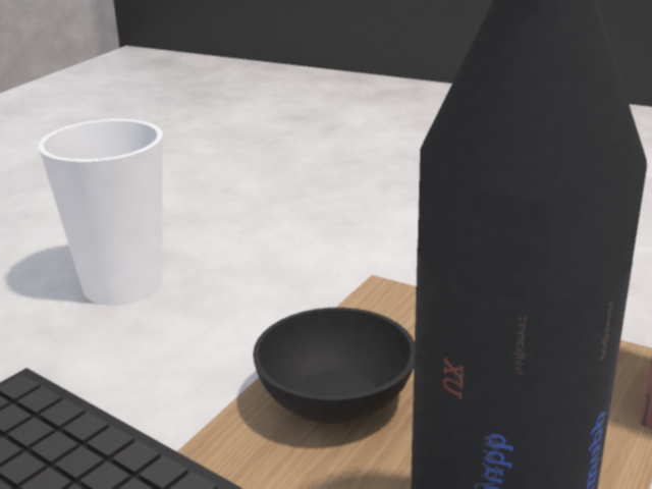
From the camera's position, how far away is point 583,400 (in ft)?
1.000

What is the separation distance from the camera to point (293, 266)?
2.044 feet

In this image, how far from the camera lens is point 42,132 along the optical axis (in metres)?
0.889

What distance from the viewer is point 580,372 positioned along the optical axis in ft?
0.977

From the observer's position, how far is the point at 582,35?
0.864 feet

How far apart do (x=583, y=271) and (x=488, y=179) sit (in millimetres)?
44

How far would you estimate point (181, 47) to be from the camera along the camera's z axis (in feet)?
3.797

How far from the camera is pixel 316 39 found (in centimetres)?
106.2

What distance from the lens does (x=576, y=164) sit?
0.264m

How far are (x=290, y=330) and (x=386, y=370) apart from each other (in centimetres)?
5.9

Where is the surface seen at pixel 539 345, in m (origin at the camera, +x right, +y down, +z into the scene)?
(0.071, 0.034, 0.289)

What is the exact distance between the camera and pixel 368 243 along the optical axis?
0.651 metres

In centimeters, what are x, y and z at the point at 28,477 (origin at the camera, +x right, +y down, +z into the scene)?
(-13.9, 10.9, 41.0)

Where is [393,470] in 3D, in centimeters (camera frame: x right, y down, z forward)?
(3.3, 11.1, 43.0)
